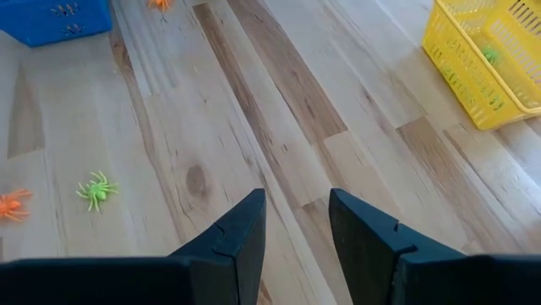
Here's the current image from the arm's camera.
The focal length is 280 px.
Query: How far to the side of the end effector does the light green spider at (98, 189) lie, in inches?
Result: Left 6.5 in
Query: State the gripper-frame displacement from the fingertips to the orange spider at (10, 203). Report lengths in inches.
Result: Left 9.2 in, down 2.5 in, forward 4.0 in
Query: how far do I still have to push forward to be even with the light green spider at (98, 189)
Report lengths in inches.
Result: 4.5 in
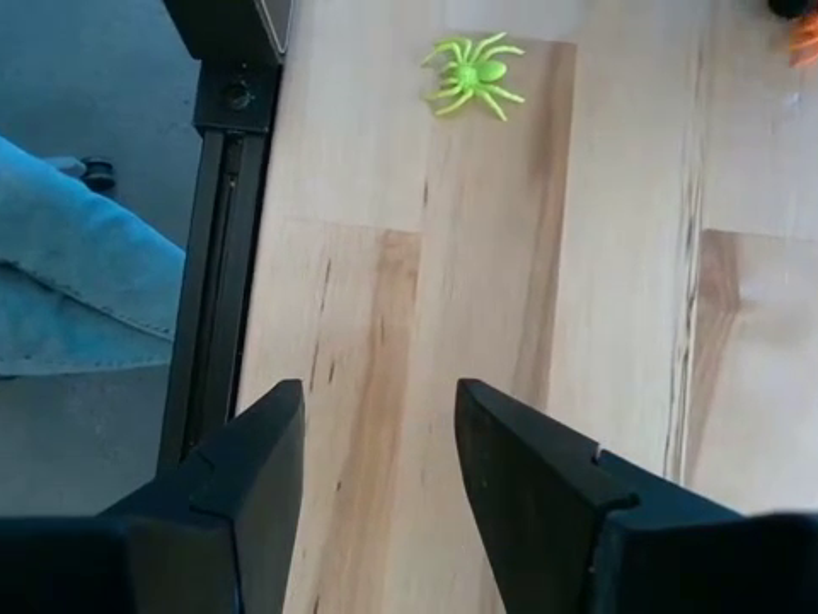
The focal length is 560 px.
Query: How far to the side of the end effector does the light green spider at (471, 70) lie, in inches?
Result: Right 1.3 in
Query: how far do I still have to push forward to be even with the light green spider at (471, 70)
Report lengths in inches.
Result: 3.8 in
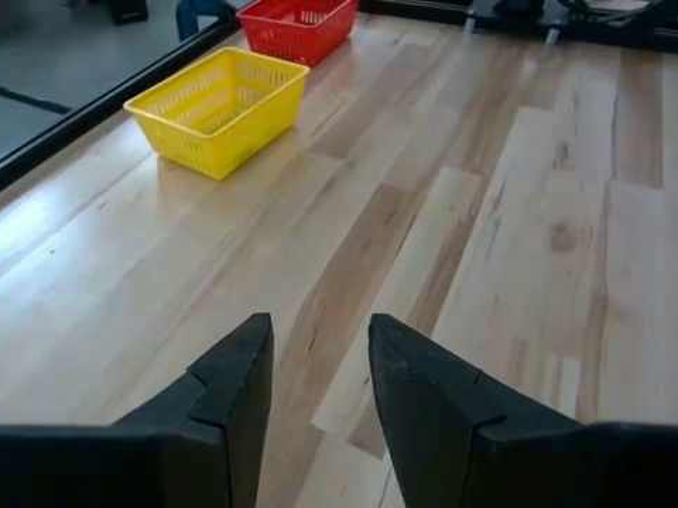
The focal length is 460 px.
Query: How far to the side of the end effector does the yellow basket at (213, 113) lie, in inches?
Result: Left 3.5 in
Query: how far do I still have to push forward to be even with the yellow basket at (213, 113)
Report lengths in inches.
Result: 16.9 in
